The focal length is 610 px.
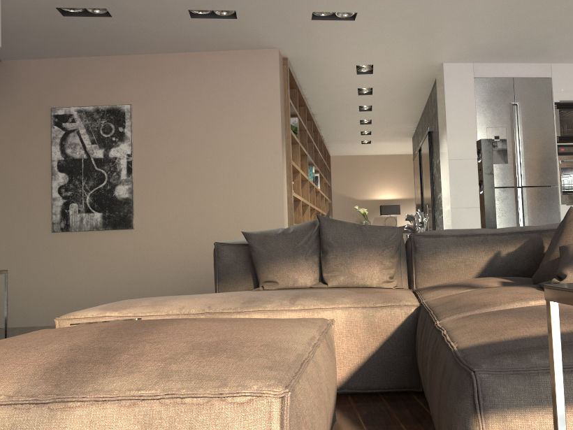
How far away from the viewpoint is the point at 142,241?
593 centimetres

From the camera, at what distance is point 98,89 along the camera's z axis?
6055mm

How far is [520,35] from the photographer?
214 inches

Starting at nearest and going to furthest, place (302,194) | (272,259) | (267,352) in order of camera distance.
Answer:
(267,352) → (272,259) → (302,194)

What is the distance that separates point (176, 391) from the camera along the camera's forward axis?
1.19 meters

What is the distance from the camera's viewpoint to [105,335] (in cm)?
160

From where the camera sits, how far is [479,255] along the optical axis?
3.15m

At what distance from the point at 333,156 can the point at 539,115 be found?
6879 mm

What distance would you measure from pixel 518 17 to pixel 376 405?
3876 millimetres

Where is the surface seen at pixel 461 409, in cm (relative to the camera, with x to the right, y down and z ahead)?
(36, 40, 123)

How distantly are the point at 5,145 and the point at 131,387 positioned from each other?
553cm

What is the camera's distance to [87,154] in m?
6.01

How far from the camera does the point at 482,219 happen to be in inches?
150

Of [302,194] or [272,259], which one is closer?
[272,259]

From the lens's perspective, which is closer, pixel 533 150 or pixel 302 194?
pixel 533 150

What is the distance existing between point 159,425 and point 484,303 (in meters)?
1.19

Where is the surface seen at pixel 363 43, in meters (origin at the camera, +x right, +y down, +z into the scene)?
(0.72, -1.61, 5.66)

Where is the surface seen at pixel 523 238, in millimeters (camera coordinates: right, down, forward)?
(1266, 126, 3164)

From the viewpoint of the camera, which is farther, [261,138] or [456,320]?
[261,138]

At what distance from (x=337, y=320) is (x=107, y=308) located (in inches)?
40.3

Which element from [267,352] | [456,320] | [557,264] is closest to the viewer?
[267,352]

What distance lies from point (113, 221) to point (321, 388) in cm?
471

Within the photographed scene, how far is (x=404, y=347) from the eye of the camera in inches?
99.1
